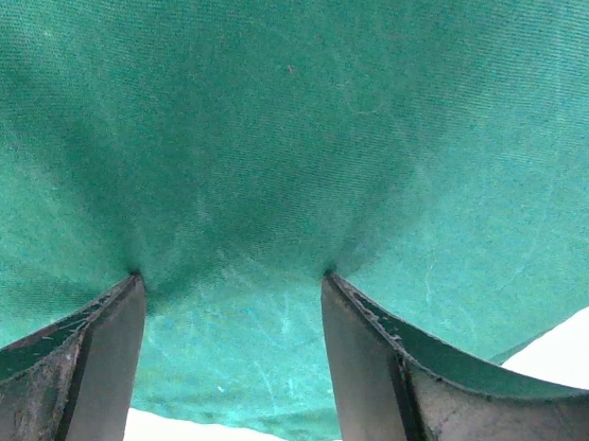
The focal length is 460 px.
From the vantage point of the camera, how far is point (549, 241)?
164 millimetres

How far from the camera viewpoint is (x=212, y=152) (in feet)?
0.37

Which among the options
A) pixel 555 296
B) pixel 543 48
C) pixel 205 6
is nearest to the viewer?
pixel 205 6

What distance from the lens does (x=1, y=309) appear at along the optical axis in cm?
13.6

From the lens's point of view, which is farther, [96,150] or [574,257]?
[574,257]

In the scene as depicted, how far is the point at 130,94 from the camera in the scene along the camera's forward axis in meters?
0.10

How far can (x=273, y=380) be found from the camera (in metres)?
0.20

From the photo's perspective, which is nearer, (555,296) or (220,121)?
(220,121)

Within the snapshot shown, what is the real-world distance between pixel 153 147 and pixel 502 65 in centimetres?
8.4

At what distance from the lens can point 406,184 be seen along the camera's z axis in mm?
132

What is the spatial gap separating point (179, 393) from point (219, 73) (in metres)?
0.15

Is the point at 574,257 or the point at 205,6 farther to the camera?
the point at 574,257

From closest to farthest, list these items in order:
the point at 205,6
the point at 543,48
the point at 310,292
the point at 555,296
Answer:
the point at 205,6 < the point at 543,48 < the point at 310,292 < the point at 555,296

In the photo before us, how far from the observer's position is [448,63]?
0.11 m

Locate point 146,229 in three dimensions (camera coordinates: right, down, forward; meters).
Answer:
(-0.042, 0.003, 0.126)

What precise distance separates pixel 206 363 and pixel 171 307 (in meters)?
0.04

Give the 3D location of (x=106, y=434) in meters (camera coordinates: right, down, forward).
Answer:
(-0.044, 0.050, 0.103)

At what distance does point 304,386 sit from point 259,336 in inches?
1.86

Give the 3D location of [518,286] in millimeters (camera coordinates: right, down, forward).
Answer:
(83, 25, 180)

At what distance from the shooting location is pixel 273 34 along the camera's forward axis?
0.309 ft

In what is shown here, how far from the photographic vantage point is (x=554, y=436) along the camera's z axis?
48 millimetres

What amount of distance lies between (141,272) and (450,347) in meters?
0.09

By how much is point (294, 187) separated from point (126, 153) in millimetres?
45
